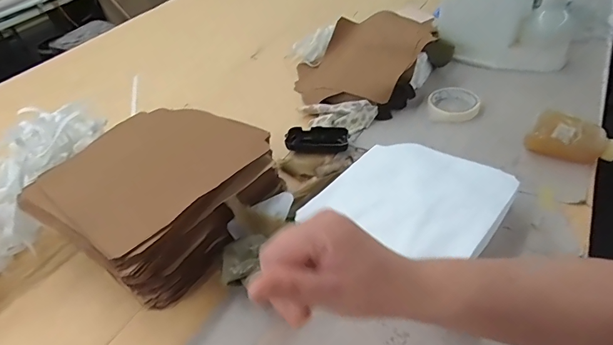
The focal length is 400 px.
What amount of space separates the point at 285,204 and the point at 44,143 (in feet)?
1.17

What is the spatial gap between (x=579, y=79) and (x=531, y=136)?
12.23 inches

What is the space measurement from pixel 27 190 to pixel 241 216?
0.913 feet

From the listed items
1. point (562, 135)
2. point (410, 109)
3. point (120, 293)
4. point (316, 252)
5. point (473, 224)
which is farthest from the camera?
point (410, 109)

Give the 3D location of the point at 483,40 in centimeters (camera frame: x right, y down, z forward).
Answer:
(37.6, -28.0, 83.8)

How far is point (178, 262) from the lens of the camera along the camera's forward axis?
19.41 inches

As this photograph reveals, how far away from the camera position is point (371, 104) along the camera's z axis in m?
0.73

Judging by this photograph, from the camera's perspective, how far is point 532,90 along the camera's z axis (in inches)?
30.56

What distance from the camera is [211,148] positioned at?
57.9cm

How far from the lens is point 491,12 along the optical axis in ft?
2.57

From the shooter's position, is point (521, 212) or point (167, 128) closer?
point (521, 212)

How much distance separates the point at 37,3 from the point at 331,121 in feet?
6.39

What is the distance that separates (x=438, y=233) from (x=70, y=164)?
50.5cm

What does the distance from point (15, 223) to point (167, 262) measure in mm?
230

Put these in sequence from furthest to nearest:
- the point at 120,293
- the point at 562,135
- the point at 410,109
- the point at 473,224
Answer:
the point at 410,109 → the point at 562,135 → the point at 120,293 → the point at 473,224

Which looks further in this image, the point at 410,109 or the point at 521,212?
the point at 410,109

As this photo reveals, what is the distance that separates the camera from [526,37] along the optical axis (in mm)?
802

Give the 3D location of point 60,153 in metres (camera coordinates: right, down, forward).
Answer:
(-0.363, -0.028, 0.585)

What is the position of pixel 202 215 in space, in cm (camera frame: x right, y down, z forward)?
(-12.6, 5.2, 47.8)

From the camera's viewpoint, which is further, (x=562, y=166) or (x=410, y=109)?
(x=410, y=109)

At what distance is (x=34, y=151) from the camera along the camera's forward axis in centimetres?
55.8

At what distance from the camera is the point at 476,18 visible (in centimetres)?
80.9

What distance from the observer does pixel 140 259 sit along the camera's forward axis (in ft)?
1.39
